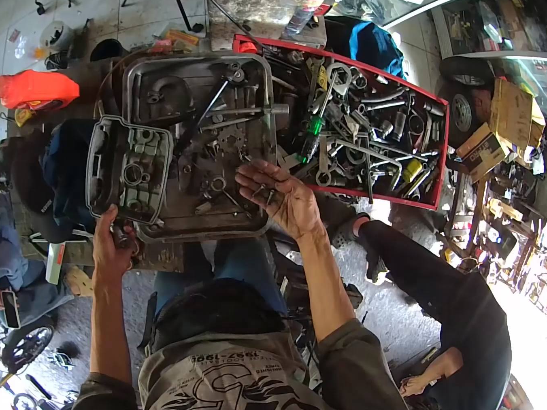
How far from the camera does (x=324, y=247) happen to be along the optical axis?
0.411 m

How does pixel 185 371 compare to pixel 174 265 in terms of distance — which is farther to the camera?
pixel 174 265

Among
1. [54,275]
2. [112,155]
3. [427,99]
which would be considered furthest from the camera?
[427,99]

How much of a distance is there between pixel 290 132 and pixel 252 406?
51.0 cm

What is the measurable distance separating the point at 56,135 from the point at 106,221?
0.198 metres

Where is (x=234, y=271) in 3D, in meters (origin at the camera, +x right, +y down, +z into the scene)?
(-0.090, 0.156, 0.565)

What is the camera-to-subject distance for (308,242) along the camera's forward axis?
41.8cm

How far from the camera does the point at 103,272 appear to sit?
0.324 metres

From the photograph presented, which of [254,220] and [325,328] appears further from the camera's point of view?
[254,220]

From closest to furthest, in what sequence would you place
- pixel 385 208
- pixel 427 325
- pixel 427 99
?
pixel 427 99 → pixel 385 208 → pixel 427 325

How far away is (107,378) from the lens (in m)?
0.249

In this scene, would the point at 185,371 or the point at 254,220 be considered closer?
the point at 185,371

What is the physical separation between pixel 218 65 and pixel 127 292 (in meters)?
1.388

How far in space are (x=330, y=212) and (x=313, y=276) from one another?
0.891 metres

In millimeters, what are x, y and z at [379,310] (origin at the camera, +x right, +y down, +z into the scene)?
(835, 766, 1652)

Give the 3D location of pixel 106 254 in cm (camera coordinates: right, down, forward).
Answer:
(-26.7, 7.6, 32.9)

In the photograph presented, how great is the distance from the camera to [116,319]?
1.046 ft

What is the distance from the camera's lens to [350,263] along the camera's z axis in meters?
1.458

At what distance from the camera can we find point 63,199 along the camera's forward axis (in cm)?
36.0

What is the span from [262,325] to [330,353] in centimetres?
13.2

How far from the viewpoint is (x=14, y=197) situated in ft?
1.263

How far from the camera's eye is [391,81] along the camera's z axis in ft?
1.829

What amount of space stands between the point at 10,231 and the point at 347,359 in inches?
43.99
